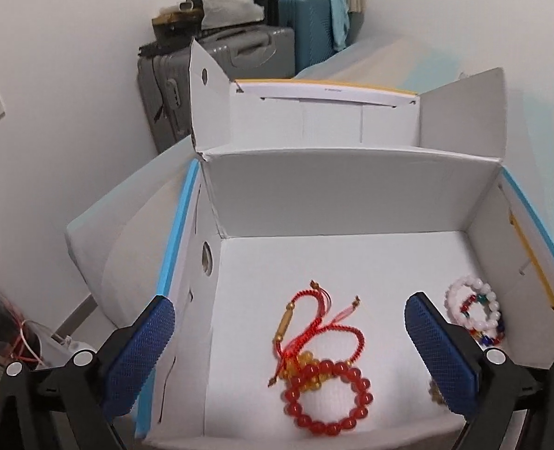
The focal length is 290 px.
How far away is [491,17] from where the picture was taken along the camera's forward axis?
67.6 cm

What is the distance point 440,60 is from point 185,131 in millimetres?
994

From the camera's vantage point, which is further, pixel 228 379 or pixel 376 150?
pixel 376 150

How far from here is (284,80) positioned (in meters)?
0.45

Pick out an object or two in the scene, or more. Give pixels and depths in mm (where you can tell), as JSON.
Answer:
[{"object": "open white cardboard box", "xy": [338, 190], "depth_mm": 288}, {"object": "box lid", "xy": [318, 110], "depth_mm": 457}, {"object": "white bead bracelet", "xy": [475, 301]}, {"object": "red bead bracelet", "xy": [326, 397]}, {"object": "gold tube", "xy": [283, 323], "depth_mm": 265}]

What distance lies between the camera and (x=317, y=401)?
8.53 inches

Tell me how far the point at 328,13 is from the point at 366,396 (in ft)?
3.75

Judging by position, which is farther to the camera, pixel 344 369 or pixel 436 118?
pixel 436 118

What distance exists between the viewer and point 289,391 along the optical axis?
0.21 meters

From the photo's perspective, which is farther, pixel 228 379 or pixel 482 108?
pixel 482 108

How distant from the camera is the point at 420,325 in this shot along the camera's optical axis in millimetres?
92

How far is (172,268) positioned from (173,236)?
0.02 m

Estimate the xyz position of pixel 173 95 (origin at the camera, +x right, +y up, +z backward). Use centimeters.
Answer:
(-26.0, 32.0, -63.1)

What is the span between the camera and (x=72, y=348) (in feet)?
2.31

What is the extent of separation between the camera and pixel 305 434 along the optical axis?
19.7 cm

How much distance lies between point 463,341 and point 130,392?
10.4 centimetres

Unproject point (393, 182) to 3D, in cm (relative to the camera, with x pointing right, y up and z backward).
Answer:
(12.1, 4.4, -28.0)

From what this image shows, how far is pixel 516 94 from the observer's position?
751mm
